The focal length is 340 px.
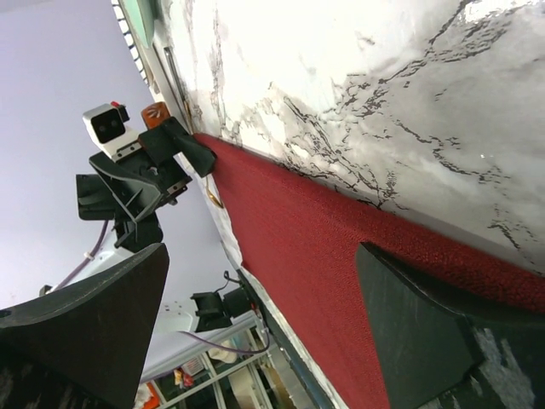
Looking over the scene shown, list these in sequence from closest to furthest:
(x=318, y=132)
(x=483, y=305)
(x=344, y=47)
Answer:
(x=483, y=305) → (x=344, y=47) → (x=318, y=132)

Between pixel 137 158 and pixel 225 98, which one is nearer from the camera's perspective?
pixel 225 98

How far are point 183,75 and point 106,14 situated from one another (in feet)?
1.977

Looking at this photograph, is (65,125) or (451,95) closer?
(451,95)

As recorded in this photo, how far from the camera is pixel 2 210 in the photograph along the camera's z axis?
0.840 metres

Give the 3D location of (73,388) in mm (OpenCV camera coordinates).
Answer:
(-49, 44, 80)

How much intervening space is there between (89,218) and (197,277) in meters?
0.601

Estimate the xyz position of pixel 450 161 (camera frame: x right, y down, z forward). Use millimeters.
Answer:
(46, -12, 87)

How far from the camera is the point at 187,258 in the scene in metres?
1.047

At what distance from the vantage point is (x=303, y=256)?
0.795 ft

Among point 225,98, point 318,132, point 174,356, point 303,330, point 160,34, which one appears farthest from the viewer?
point 174,356

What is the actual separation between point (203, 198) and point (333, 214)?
893 mm

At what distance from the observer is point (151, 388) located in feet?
8.404

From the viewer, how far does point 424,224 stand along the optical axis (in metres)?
0.107

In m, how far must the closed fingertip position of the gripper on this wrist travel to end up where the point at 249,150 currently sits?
0.137

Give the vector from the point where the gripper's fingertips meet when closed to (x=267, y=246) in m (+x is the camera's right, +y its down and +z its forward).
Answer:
(-0.001, 0.023, 0.205)

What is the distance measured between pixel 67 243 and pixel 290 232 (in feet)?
2.908

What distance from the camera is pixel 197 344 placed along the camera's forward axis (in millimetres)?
1040

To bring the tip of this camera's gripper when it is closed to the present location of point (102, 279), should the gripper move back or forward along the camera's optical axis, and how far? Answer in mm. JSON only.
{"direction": "back", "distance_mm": 48}

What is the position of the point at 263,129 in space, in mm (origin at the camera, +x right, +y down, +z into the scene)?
(-7, -50, 215)

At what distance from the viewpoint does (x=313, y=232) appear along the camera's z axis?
197mm

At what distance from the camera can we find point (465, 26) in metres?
0.068

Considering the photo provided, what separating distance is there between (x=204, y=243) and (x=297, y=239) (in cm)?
85.7

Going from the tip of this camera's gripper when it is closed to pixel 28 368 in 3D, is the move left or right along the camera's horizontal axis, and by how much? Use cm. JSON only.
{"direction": "left", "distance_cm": 4.3}

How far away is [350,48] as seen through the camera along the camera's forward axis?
4.09 inches

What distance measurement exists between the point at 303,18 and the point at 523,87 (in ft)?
0.270

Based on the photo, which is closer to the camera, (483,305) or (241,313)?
(483,305)
